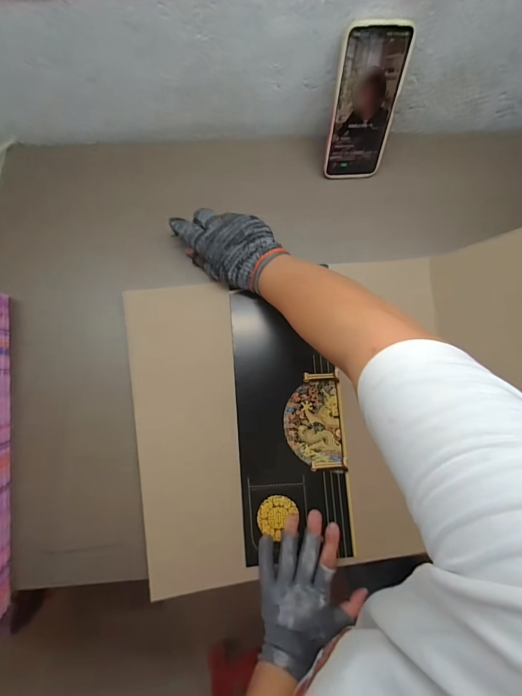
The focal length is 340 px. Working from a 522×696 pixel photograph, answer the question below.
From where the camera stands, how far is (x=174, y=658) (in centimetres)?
118.1

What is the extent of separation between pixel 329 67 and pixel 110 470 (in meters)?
0.637

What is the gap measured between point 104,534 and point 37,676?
1.078 metres

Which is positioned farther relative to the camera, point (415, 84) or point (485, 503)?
point (415, 84)

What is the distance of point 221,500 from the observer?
18.94 inches

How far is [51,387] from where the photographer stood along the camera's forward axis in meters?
0.501

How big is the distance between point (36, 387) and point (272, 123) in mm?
513

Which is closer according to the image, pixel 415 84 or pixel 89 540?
pixel 415 84

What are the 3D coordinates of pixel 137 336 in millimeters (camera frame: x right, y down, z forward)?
(-166, -15, 460)

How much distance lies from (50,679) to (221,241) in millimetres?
1502

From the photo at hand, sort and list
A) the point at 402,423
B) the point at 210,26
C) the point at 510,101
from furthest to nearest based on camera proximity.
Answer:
the point at 510,101
the point at 210,26
the point at 402,423

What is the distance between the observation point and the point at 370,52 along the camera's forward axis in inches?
15.36

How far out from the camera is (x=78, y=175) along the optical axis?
0.540 m

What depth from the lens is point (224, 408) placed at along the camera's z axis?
0.507 metres

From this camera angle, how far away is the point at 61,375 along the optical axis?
20.31 inches

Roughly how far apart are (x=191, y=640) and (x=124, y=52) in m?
1.590

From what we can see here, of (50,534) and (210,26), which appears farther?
(50,534)

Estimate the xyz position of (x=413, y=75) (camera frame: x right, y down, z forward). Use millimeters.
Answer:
(194, -347, 439)

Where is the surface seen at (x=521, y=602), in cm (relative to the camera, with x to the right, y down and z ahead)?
(9.7, 9.5, 12.7)

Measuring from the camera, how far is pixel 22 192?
50.4 cm

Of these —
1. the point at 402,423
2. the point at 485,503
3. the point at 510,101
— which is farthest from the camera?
the point at 510,101

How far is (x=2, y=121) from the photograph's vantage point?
1.523ft

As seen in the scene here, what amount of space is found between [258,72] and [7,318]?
1.487 ft
